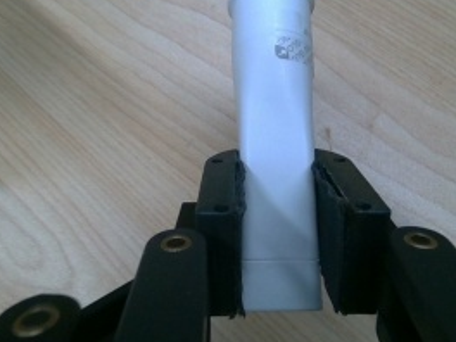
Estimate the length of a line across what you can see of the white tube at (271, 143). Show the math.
Real size: about 1.7 cm
Edge pixels: (240, 144), (311, 142)
Size in the image = sqrt((311 - 240)^2 + (144 - 142)^2) = 71 px
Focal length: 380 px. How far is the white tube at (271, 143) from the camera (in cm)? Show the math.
Distance from the camera = focal length * real size / size in the image = 380 * 1.7 / 71 = 9.1 cm
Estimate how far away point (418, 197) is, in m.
0.139
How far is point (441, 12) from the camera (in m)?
0.165
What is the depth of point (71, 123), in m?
0.147
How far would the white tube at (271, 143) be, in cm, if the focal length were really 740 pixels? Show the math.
Distance from the camera = focal length * real size / size in the image = 740 * 1.7 / 71 = 17.7 cm
